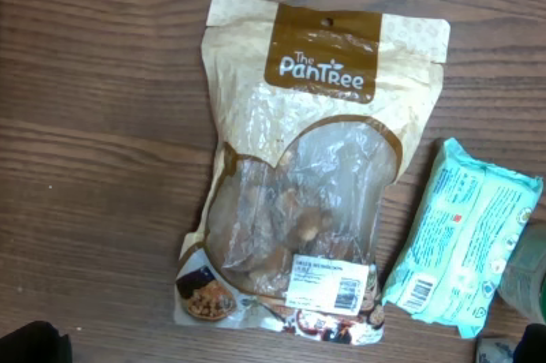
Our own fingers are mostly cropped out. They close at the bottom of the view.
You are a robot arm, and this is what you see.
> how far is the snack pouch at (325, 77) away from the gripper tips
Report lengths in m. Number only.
0.213
